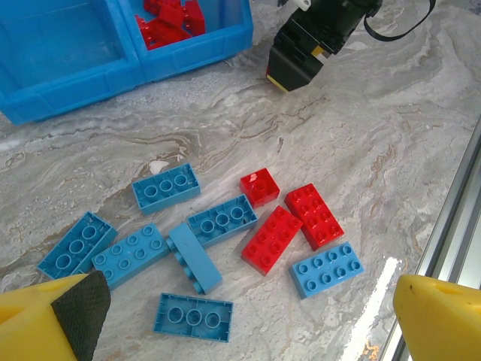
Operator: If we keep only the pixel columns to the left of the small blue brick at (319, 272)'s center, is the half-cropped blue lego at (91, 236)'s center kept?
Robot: yes
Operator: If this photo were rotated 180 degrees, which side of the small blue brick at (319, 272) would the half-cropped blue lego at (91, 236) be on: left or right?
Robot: right
